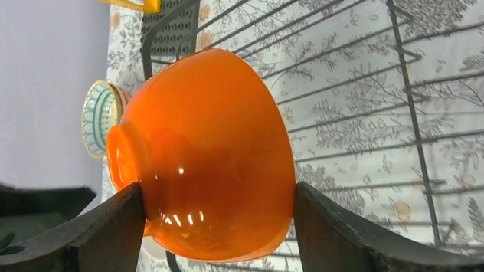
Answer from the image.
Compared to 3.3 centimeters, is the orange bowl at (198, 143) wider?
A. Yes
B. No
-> A
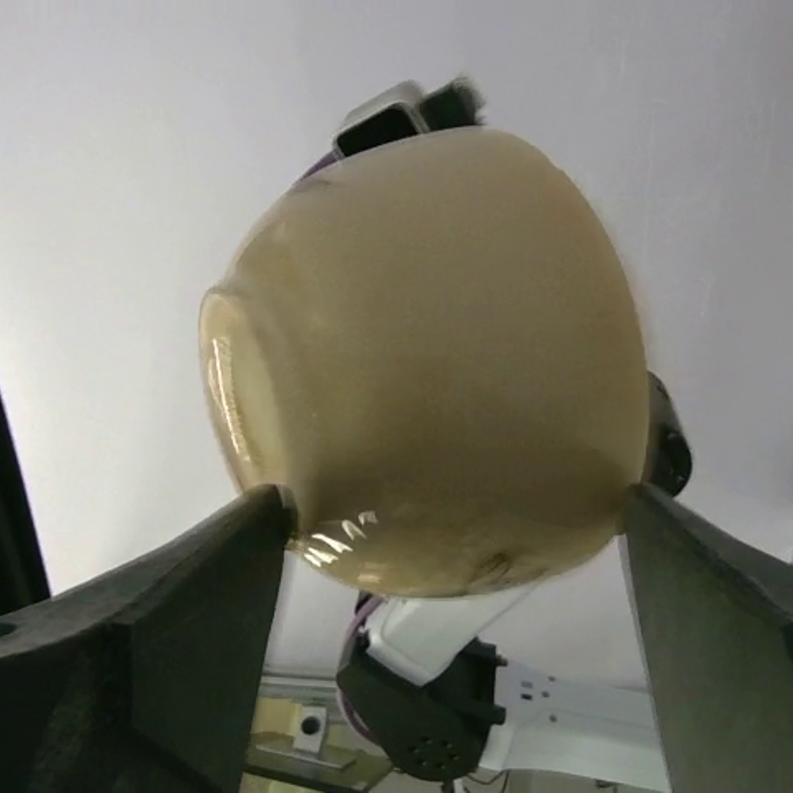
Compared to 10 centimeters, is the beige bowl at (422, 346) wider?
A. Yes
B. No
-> B
